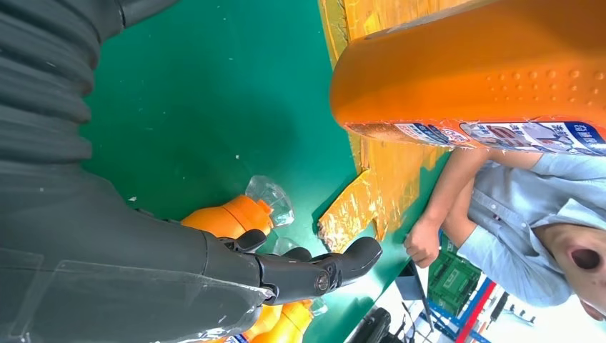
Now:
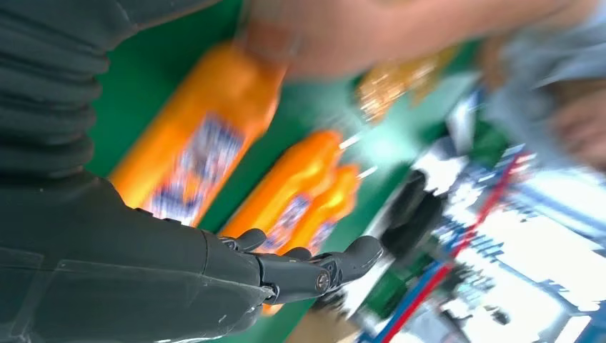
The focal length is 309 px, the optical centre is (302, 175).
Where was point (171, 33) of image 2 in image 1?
[133, 136]
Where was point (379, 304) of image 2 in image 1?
out of view
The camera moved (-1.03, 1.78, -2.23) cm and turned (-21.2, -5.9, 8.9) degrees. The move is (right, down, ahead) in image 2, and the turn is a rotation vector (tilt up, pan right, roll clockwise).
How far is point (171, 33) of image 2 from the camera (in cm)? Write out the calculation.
In image 1: (133, 136)
Lens distortion: small
Without the rotation = (133, 136) rotated by (21.2, 5.9, -8.9) degrees = (144, 42)
Disparity in x = 144 - 171 = -27 px
Pixels from centre = 144 - 302 = -158 px
Depth = (focal length * move right - pixels from centre * move ahead) / disparity = (309 * (-1.03) - (-158) * (-2.23)) / (-27) = (-318.27 - 352.34) / (-27) = -670.61 / (-27) = 24.8 cm
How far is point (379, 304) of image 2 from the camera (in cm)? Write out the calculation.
In image 1: out of view, so can't triangulate
Depth ≈ 242.2 cm
